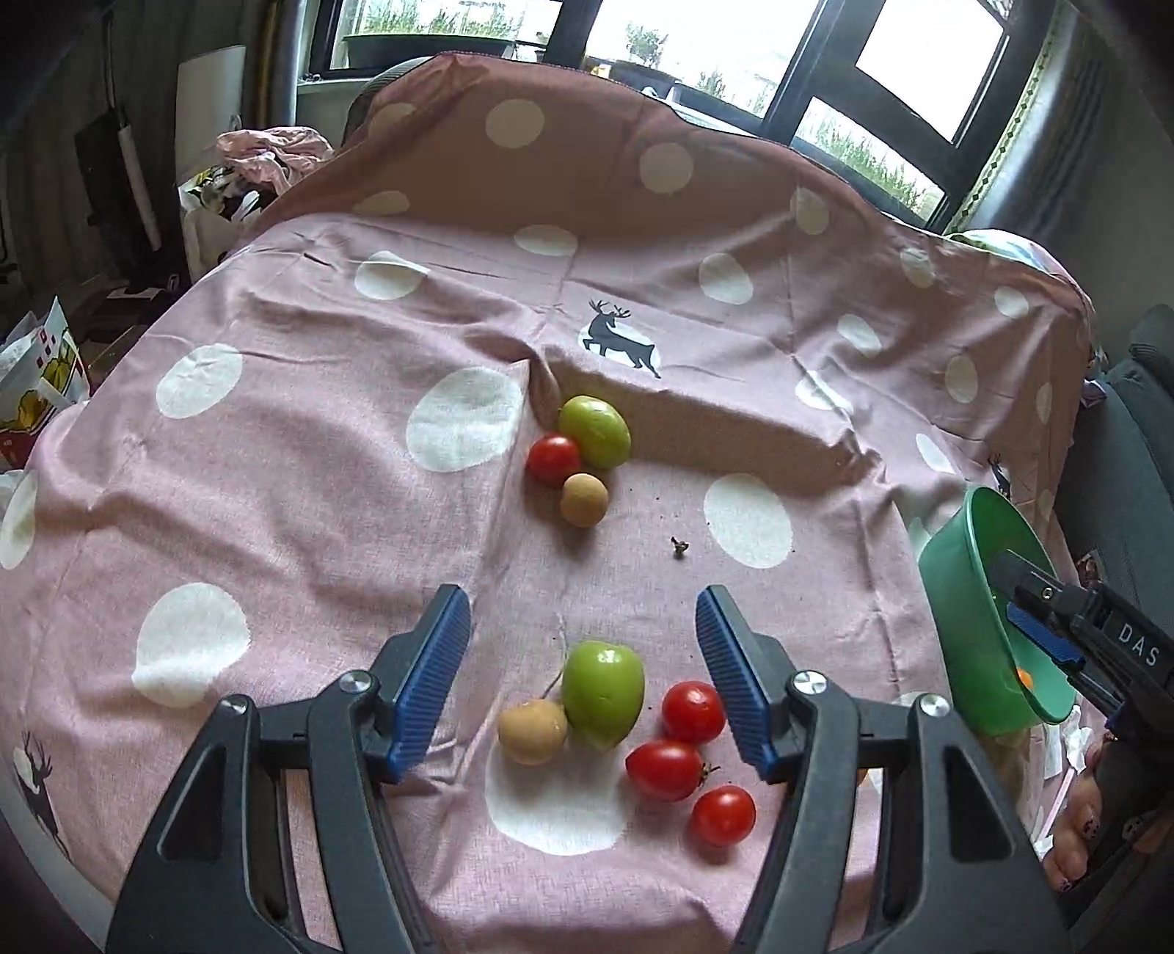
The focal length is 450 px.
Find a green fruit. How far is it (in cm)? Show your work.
Position in the image: (601, 435)
Opposite edges: (570, 400), (623, 462)
Apparent size = √((623 − 570)² + (462 − 400)²) = 82 px
Real size ≈ 4.6 cm
Depth = focal length × real size / apparent size = 450 × 4.6 / 82 = 25.2 cm
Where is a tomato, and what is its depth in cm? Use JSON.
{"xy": [690, 710], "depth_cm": 16.4}
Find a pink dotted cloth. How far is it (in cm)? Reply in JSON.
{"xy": [307, 448], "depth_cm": 20.7}
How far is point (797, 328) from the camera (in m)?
0.438
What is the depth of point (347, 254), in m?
0.323
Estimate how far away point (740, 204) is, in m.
0.449
